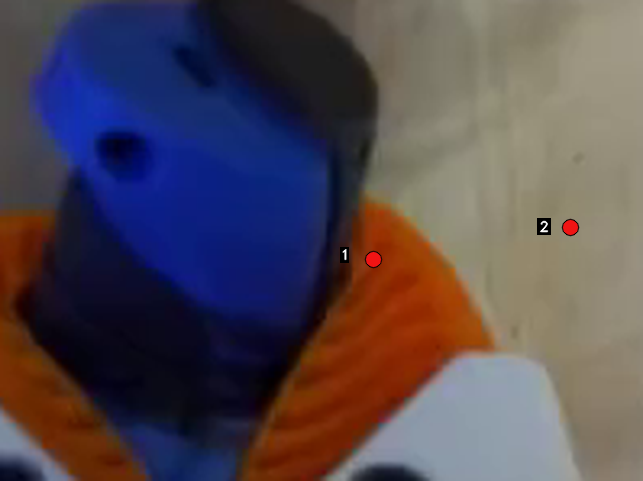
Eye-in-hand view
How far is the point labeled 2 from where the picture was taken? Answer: about 11 inches
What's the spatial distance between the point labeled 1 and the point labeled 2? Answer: about 5 inches
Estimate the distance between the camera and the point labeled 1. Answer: about 7 inches
